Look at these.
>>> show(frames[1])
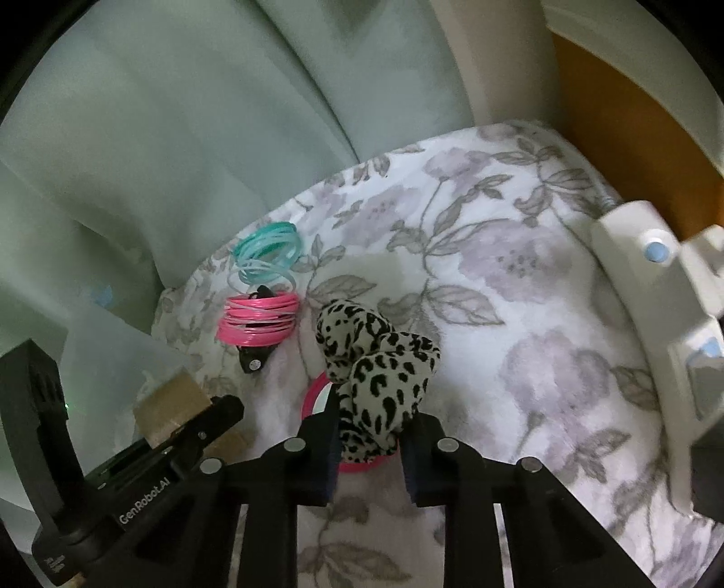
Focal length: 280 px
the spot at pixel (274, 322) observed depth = 0.196 meters
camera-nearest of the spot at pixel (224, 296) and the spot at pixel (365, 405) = The spot at pixel (365, 405)
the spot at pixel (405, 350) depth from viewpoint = 0.112 meters
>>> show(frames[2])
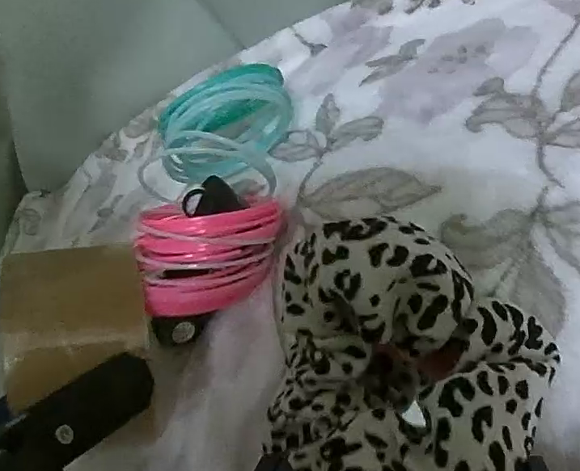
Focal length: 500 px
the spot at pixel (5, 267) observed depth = 0.169 meters
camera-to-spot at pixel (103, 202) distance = 0.350 meters
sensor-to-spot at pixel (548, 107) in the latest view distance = 0.164 meters
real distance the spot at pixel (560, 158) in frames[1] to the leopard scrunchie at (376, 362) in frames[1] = 0.222 meters
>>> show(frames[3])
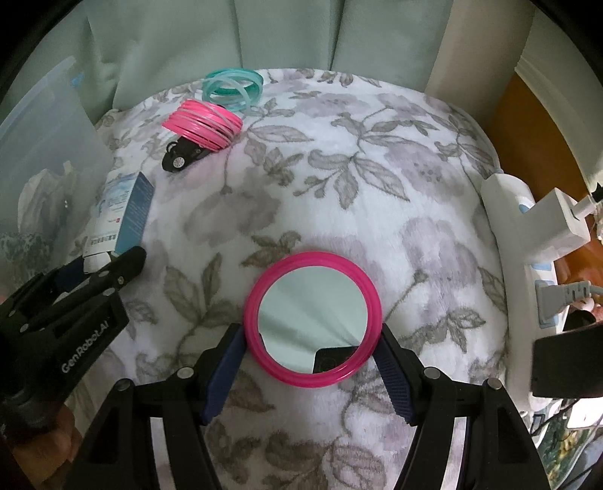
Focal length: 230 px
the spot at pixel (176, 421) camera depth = 0.050 meters
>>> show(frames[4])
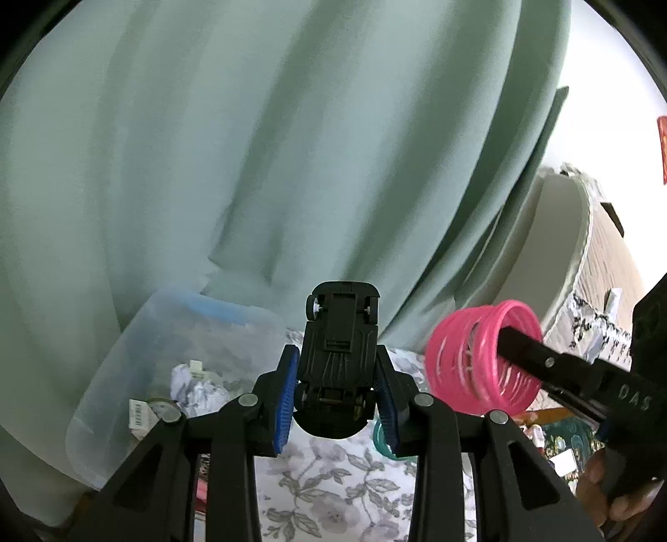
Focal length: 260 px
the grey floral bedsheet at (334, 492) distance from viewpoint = 0.293 meters
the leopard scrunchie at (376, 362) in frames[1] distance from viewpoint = 0.104 meters
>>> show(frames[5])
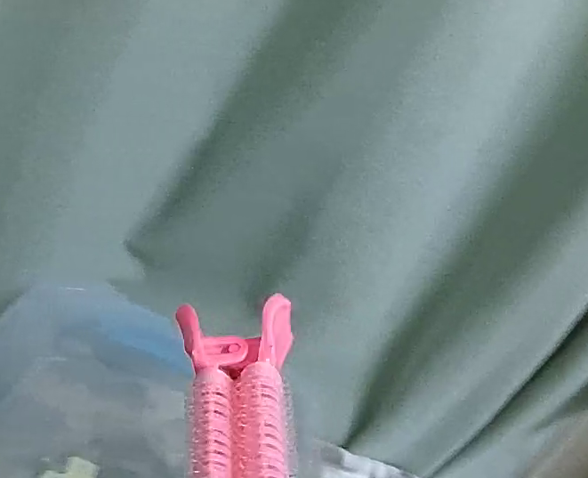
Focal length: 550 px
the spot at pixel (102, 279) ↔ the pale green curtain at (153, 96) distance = 0.208 meters
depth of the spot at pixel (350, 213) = 0.446 meters
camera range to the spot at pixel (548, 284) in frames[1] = 0.137 meters
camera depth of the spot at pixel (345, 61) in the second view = 0.254 meters
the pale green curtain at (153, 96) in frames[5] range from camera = 0.398 meters
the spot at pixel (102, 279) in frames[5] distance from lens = 0.517 meters
